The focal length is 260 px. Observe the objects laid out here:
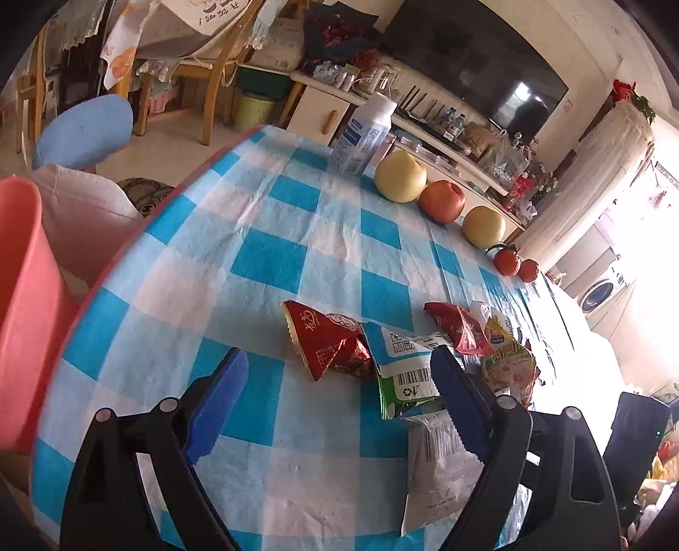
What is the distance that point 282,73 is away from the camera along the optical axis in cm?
99.2

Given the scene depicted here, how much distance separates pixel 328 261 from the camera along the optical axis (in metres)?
0.240

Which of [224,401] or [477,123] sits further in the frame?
[477,123]

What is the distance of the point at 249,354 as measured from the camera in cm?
15.4

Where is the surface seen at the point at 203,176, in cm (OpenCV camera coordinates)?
(-14.1, -10.7, 22.4)

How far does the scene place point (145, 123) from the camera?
901 millimetres

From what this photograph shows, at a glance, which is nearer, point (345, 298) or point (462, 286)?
point (345, 298)

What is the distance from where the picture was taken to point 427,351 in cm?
17.6

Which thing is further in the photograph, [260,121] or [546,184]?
[546,184]

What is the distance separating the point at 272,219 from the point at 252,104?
130.9 centimetres

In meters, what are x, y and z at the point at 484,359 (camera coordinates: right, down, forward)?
(0.147, 0.081, 0.232)

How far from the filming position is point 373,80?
1.002 metres

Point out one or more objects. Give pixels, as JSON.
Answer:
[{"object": "pink bin", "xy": [21, 305]}]

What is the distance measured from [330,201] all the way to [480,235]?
0.915 feet

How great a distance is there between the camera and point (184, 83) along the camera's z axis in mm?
1098

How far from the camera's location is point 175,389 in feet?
0.384

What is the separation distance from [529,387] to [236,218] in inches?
13.00

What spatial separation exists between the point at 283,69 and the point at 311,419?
1.502 m
